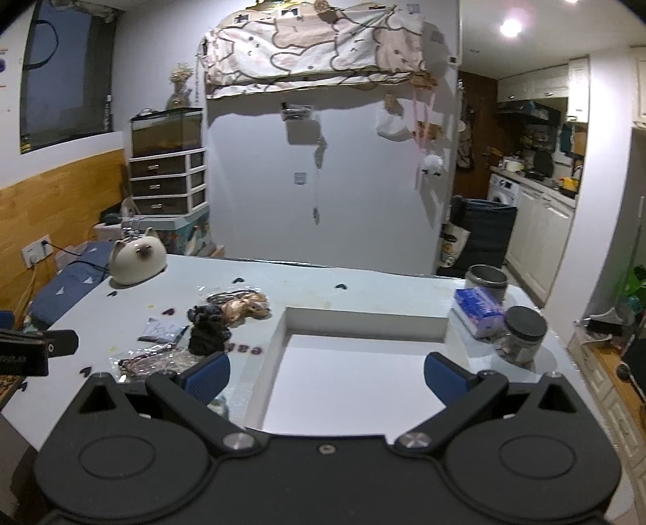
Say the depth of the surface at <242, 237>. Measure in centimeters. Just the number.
149.5
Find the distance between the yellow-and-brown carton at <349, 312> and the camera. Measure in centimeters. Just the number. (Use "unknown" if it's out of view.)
unknown
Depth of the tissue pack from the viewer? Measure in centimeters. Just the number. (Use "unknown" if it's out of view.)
56.3
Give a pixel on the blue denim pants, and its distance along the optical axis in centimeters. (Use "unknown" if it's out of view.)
unknown
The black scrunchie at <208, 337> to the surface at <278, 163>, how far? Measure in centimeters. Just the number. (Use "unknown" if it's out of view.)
103.7
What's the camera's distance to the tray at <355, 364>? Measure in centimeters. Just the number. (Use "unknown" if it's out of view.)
50.4
